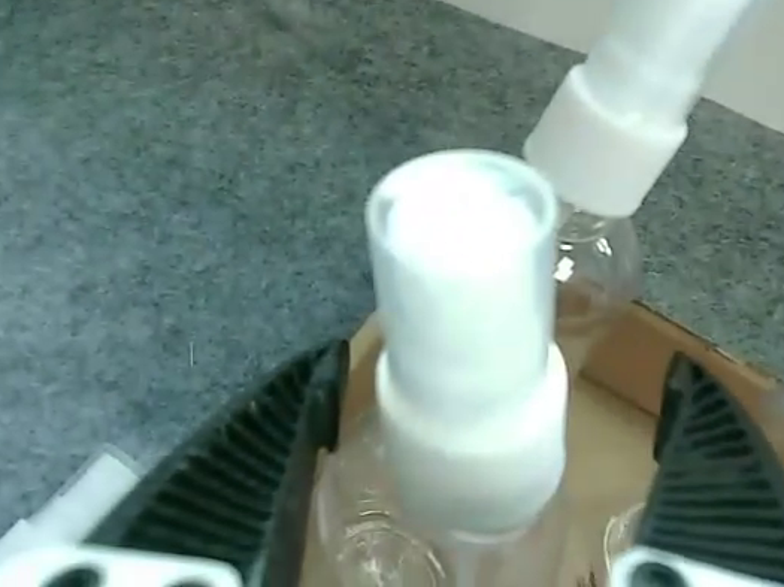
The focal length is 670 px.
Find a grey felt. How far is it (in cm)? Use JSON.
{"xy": [169, 100], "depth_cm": 26.5}
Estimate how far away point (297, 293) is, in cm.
22.2
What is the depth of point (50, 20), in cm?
28.4
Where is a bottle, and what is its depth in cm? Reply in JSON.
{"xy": [611, 130], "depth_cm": 10.6}
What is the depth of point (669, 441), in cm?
9.8
